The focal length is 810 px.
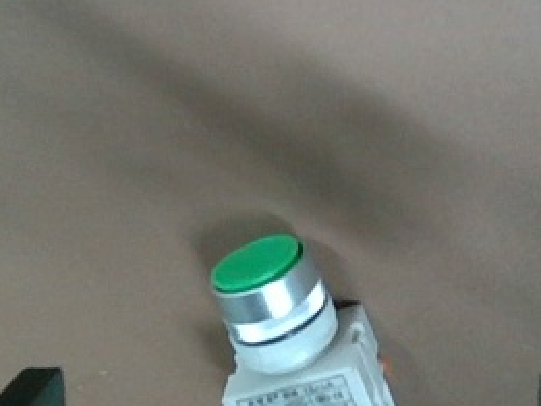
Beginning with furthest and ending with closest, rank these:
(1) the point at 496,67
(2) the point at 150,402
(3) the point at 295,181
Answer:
(2) the point at 150,402 > (3) the point at 295,181 > (1) the point at 496,67

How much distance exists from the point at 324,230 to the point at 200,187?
35 millimetres

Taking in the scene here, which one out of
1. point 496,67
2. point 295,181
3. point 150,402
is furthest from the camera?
point 150,402

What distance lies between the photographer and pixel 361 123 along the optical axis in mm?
202

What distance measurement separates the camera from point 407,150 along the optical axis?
20.3 cm

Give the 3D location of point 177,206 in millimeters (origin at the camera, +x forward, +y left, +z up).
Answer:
(220, 25, 0)

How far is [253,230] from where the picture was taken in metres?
0.220

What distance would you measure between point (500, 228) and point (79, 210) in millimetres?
113

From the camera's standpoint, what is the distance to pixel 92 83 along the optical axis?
0.210m

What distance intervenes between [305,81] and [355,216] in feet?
0.128

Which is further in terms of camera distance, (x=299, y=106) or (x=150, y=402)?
(x=150, y=402)

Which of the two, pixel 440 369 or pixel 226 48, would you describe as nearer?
pixel 226 48

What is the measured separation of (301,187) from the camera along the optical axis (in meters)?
0.212

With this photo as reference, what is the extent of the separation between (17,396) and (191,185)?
84 mm

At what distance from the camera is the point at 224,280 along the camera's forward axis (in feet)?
0.665

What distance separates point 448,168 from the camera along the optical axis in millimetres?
203

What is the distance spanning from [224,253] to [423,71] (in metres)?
0.074

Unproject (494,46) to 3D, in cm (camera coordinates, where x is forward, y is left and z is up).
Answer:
(18.8, -5.4, 3.8)

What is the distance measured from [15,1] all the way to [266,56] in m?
0.064

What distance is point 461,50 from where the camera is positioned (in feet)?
0.624

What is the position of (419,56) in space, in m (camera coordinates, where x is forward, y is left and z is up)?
(0.193, -0.037, 0.036)

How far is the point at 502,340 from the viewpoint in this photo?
0.728 ft

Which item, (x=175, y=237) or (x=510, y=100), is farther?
(x=175, y=237)
